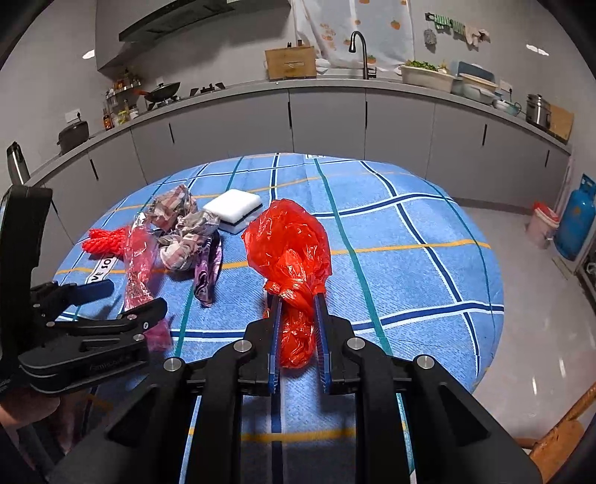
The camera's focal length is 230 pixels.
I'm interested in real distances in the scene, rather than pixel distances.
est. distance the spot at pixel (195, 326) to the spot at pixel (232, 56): 78.8 in
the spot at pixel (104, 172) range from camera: 43.7 in
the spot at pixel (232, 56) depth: 52.6 in
